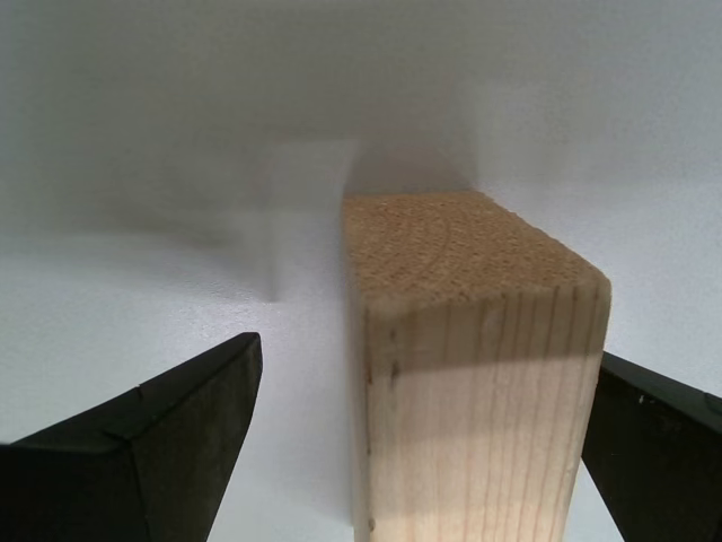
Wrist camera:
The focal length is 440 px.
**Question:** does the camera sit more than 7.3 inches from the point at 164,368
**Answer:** no

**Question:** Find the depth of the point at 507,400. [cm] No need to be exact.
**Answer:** 7 centimeters from the camera.

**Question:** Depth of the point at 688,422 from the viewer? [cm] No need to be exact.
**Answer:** The camera is 7 centimeters from the point at 688,422.

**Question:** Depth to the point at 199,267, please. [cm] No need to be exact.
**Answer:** About 12 centimeters from the camera.

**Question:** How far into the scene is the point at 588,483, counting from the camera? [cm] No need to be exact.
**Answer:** 16 centimeters.

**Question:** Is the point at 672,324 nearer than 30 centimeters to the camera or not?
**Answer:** yes

